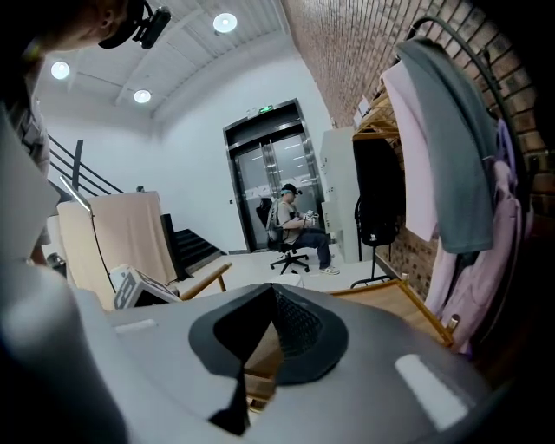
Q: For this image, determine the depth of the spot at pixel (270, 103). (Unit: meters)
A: 2.423m
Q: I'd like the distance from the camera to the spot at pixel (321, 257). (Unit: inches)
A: 63.7in
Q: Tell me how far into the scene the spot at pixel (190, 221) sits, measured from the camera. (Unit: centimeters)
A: 342.5cm
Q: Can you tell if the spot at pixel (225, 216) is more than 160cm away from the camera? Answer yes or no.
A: yes
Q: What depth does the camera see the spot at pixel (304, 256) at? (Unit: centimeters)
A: 215.3cm
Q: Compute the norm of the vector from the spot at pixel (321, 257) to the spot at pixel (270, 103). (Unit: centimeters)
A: 332.5cm
